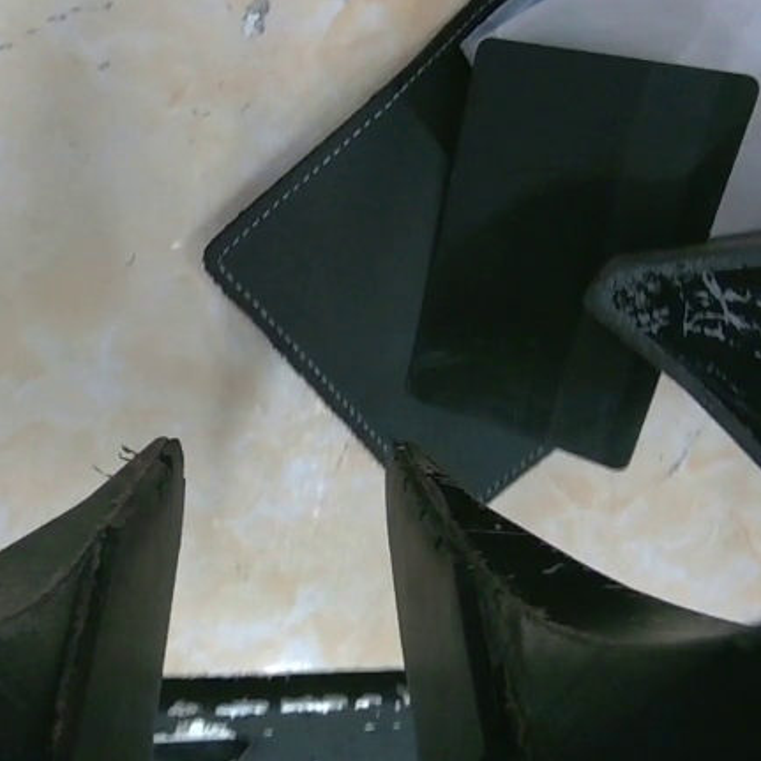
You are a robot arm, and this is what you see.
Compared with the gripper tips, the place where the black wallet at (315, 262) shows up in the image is higher.
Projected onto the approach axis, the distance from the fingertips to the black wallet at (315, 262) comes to 5 cm.
